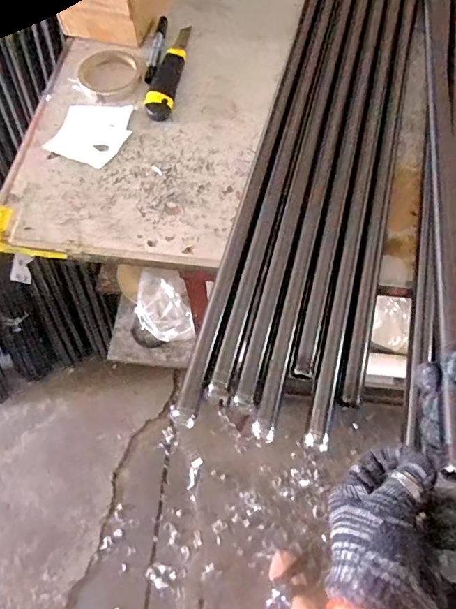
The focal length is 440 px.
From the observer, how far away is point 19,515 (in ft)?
3.897

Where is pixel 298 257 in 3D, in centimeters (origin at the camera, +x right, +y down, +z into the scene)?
(8.1, -5.4, 50.2)

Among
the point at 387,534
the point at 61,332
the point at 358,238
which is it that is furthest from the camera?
the point at 61,332

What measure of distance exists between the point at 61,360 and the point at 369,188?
103.5cm

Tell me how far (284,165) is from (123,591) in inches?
42.96

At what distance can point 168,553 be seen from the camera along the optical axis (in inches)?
44.05

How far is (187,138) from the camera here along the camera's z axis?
0.604 m

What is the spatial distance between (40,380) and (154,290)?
1.616ft

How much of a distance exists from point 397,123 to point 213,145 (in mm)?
249

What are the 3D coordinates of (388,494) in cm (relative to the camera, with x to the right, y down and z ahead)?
(10.8, 12.8, 29.7)

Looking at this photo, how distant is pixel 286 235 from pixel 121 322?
68.0cm

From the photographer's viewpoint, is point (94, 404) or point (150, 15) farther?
point (94, 404)

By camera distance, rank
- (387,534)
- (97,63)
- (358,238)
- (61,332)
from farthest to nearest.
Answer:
(61,332) > (97,63) > (358,238) > (387,534)

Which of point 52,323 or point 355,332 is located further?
point 52,323

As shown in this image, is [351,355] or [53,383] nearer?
[351,355]

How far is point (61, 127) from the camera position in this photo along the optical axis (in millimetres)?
606

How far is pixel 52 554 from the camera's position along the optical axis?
44.86 inches

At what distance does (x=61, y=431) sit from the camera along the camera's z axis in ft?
4.114

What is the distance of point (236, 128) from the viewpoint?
61.1 cm

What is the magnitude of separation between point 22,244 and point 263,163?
315 mm

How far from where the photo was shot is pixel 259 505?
3.849 feet

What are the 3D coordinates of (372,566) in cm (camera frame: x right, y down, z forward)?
(8.8, 16.0, 26.9)

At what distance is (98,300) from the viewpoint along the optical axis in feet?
3.967
